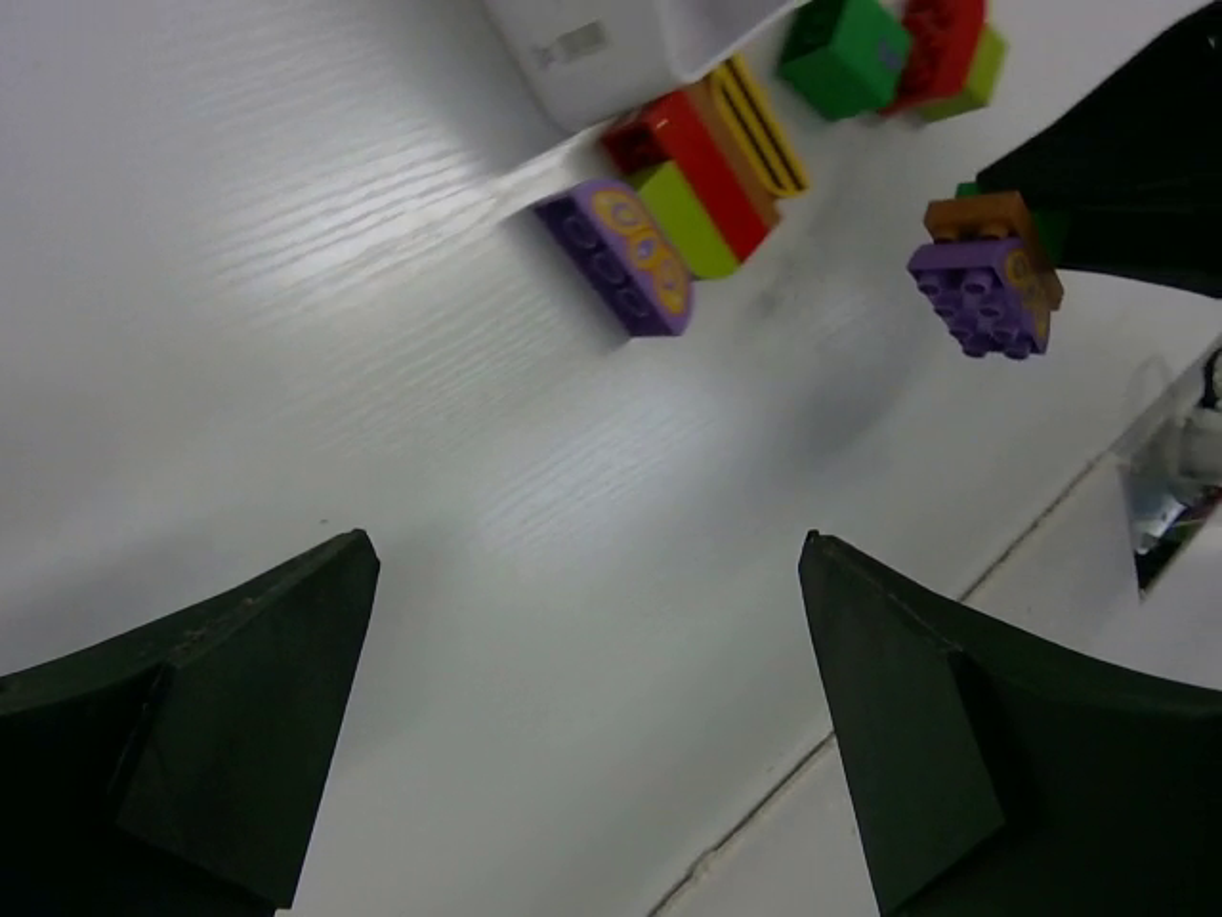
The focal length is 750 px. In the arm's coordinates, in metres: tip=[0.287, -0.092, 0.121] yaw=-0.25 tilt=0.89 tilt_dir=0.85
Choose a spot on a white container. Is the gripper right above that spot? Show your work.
White container: at (596, 58)
Going straight down, the gripper lands at: (420, 483)
Offset right in the image ≈ 0.044 m
Offset up in the image ≈ 0.131 m
Image right, in the arm's axes = (cos(yaw), sin(yaw)) = (cos(-0.25), sin(-0.25)) = (0.969, -0.247)
Image up, in the arm's axes = (-sin(yaw), cos(yaw)) = (0.247, 0.969)
Move = offset right * image right + offset up * image up = 0.044 * (0.969, -0.247) + 0.131 * (0.247, 0.969) = (0.075, 0.116) m
Target = tip + move = (0.287, -0.092) + (0.075, 0.116) = (0.362, 0.024) m
Distance to move = sqrt(0.075^2 + 0.116^2) = 0.138 m
Lined up (within 0.02 m)? 0.138 >= 0.02, so no
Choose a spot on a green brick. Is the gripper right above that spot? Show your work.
Green brick: at (846, 46)
Going straight down, the gripper lands at: (420, 483)
Offset right in the image ≈ 0.163 m
Offset up in the image ≈ 0.166 m
Image right, in the arm's axes = (cos(yaw), sin(yaw)) = (cos(-0.25), sin(-0.25)) = (0.969, -0.247)
Image up, in the arm's axes = (-sin(yaw), cos(yaw)) = (0.247, 0.969)
Move = offset right * image right + offset up * image up = 0.163 * (0.969, -0.247) + 0.166 * (0.247, 0.969) = (0.199, 0.121) m
Target = tip + move = (0.287, -0.092) + (0.199, 0.121) = (0.486, 0.029) m
Distance to move = sqrt(0.199^2 + 0.121^2) = 0.233 m
Lined up (within 0.02 m)? 0.233 >= 0.02, so no
